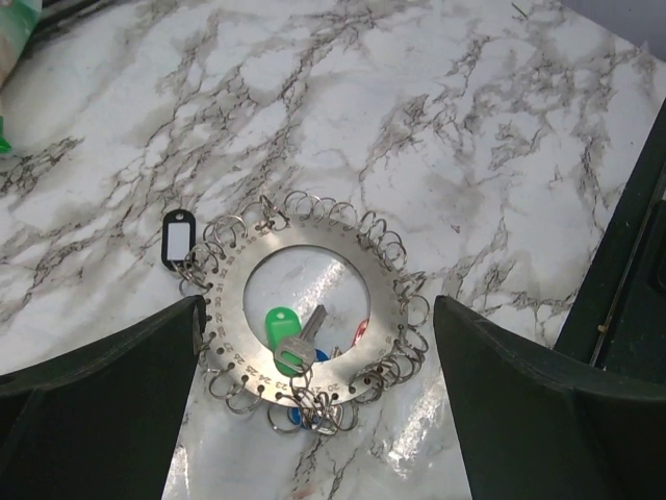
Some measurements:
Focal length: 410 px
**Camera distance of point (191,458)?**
Around 0.228m

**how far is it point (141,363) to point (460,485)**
Around 0.222m

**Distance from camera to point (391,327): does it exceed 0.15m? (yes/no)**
Yes

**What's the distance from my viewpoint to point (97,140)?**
Around 0.312m

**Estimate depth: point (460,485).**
Around 0.246m

